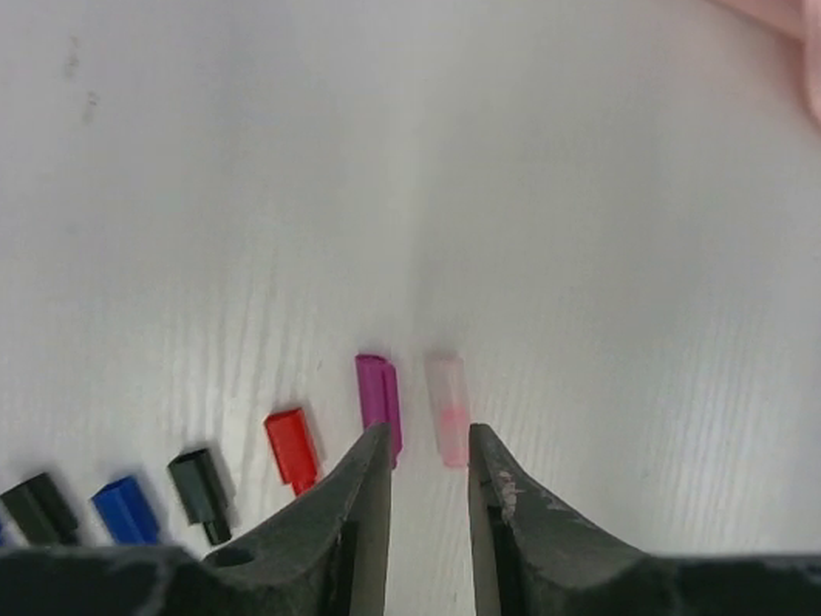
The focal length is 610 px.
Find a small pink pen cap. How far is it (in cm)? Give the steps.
Location: (444, 369)
Edge pixels: (442, 354), (459, 466)
Apparent size = √((459 − 442)² + (466 − 354)²) = 113 px
Actual size ≈ 4.2 cm
Distance from the camera = focal length × actual size ÷ apparent size = 610 × 4.2 ÷ 113 = 22.7 cm
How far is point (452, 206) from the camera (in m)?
0.21
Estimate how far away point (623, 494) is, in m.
0.23
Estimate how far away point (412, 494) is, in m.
0.23
